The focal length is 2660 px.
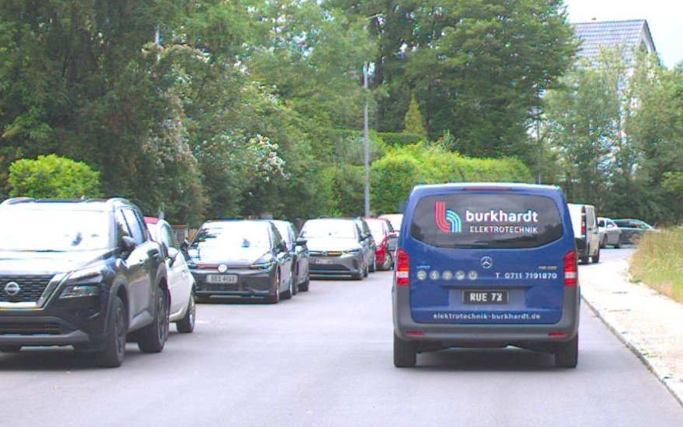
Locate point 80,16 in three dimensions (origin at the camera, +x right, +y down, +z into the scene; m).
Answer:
(-4.88, -3.66, 50.01)

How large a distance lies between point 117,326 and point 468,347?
348 centimetres

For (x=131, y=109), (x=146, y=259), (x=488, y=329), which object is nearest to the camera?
(x=488, y=329)

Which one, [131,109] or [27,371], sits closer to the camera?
[27,371]

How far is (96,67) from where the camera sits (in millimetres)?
50130

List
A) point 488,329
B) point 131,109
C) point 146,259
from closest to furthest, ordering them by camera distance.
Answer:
point 488,329
point 146,259
point 131,109

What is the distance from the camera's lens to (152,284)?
27.3m

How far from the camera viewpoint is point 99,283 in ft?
86.5

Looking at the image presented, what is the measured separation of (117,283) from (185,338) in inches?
128

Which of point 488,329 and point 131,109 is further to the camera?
point 131,109

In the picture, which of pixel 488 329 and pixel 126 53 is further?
pixel 126 53

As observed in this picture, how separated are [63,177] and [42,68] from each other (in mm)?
5498

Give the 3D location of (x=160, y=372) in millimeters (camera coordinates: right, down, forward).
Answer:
(-1793, 1562, 26422)

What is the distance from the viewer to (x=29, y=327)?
2599 cm

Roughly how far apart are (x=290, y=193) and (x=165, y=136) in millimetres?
27223

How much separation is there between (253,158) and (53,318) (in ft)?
134

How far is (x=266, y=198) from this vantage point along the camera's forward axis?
76139 mm

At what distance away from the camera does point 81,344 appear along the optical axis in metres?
26.4

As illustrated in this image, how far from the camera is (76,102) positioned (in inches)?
1956

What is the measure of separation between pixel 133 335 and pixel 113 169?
21.2 metres

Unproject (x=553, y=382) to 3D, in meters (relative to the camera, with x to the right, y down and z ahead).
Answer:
(1.98, 1.57, 24.76)

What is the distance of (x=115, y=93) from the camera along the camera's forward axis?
1976 inches

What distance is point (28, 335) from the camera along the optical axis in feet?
86.1
